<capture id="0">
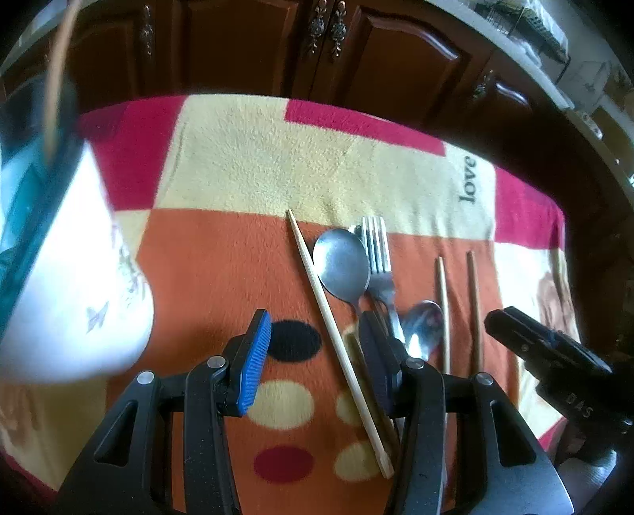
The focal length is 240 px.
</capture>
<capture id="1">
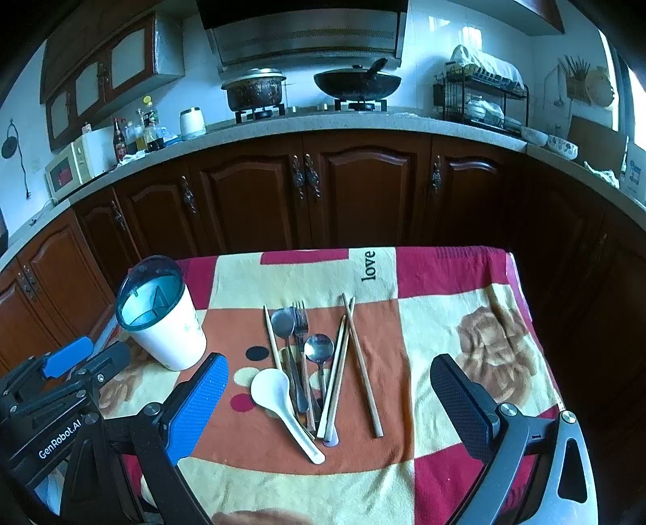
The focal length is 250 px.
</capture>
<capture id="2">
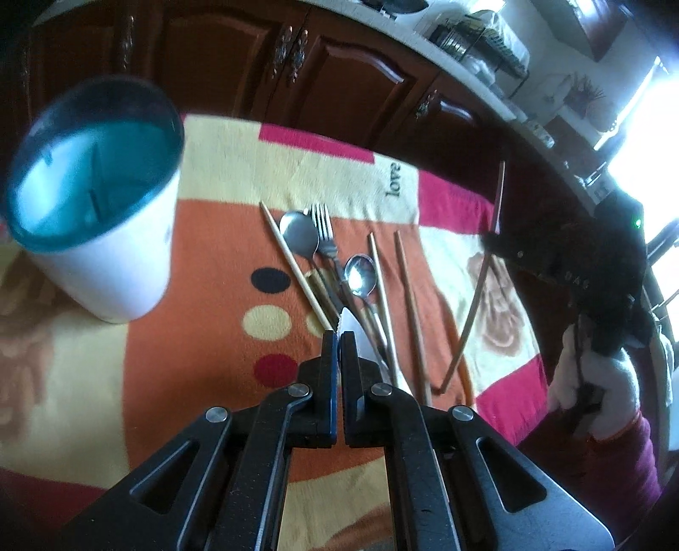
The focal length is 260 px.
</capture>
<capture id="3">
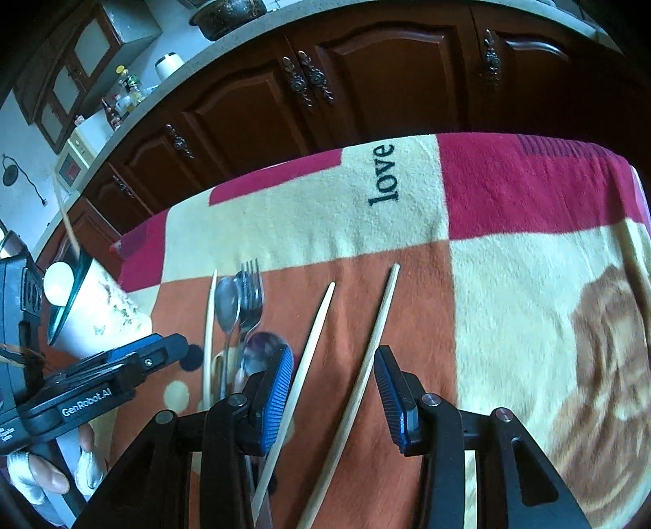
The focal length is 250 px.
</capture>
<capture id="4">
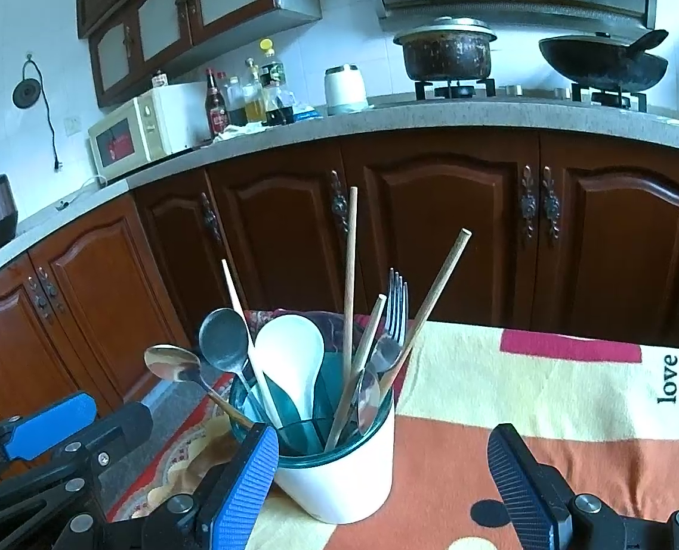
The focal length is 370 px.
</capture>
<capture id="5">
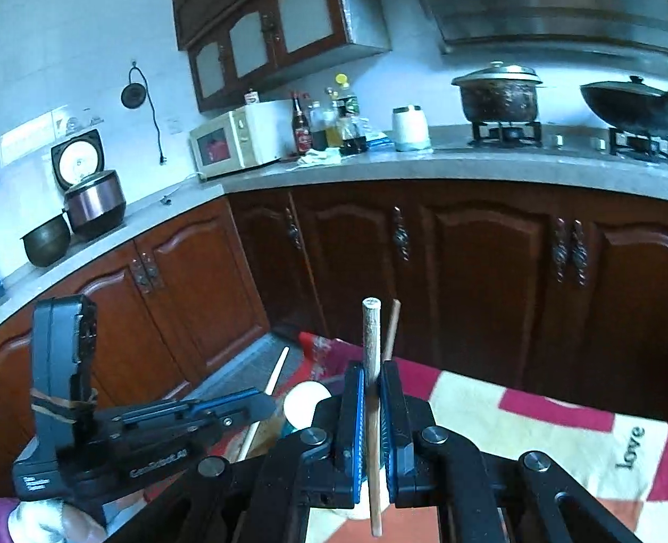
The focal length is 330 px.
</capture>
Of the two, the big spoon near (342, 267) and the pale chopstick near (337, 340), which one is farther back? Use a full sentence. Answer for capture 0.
Of the two, the big spoon near (342, 267) and the pale chopstick near (337, 340), the farther is the big spoon.
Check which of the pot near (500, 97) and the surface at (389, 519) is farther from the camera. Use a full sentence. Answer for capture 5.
For the pot near (500, 97) versus the surface at (389, 519), the deeper object is the pot near (500, 97).
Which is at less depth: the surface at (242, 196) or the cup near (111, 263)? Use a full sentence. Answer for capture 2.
Looking at the surface at (242, 196) and the cup near (111, 263), what sits nearer the lens is the cup near (111, 263).
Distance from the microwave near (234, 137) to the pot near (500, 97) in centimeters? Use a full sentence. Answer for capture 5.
distance from the pot near (500, 97) to the microwave near (234, 137) is roughly 110 centimetres
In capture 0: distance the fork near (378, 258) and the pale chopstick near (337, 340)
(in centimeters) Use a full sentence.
In the real scene, the fork near (378, 258) and the pale chopstick near (337, 340) are separated by 7 centimetres, point to point.
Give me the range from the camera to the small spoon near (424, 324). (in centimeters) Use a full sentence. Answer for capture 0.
From the lens, the small spoon near (424, 324) is about 15 centimetres away.
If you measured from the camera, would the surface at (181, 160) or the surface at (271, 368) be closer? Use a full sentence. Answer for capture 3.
From the camera's viewpoint, the closer of the surface at (181, 160) and the surface at (271, 368) is the surface at (271, 368).
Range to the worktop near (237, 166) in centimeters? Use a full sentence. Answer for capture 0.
In camera coordinates, the worktop near (237, 166) has a depth of 18 centimetres.
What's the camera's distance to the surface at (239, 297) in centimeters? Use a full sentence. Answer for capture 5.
The surface at (239, 297) is at a depth of 138 centimetres.
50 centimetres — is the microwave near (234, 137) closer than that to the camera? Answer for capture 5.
No.
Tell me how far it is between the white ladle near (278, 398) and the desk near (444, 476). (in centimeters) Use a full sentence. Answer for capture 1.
Measured point to point, the white ladle near (278, 398) and the desk near (444, 476) are 23 centimetres apart.
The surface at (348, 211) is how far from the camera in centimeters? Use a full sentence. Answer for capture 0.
The range from the camera to the surface at (348, 211) is 20 centimetres.
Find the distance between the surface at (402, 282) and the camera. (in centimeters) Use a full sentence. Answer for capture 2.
Seen from the camera, the surface at (402, 282) lies at a depth of 30 centimetres.
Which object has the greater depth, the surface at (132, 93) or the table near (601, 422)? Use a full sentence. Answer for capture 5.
Of the pair the surface at (132, 93) and the table near (601, 422), the one farther out is the surface at (132, 93).
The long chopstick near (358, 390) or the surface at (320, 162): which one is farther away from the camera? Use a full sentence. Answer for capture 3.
Comparing the surface at (320, 162) and the long chopstick near (358, 390), the more distant object is the surface at (320, 162).
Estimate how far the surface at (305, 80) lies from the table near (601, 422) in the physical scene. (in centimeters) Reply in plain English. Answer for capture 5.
Straight-line distance, the table near (601, 422) to the surface at (305, 80): 168 centimetres.
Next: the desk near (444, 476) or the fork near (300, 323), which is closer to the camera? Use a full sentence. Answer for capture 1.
Of the desk near (444, 476) and the fork near (300, 323), the one in front from the camera's view is the desk.
